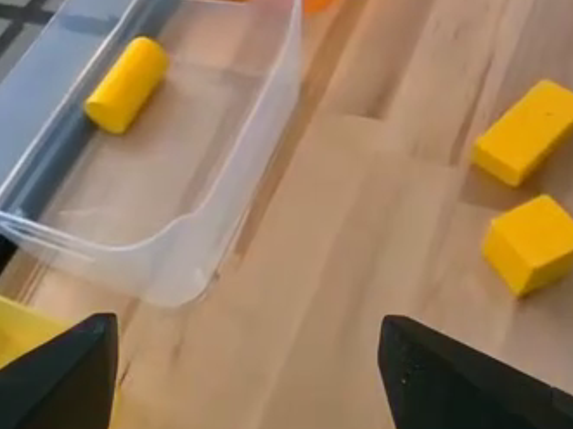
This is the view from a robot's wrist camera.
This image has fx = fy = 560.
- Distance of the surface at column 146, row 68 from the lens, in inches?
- around 14.6 in
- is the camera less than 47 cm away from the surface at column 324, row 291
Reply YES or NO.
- YES
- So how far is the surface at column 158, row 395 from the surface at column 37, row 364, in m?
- around 0.212 m
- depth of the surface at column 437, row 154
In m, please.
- around 0.334 m
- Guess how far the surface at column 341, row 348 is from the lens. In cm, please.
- around 27.7 cm
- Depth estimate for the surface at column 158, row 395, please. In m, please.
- around 0.273 m
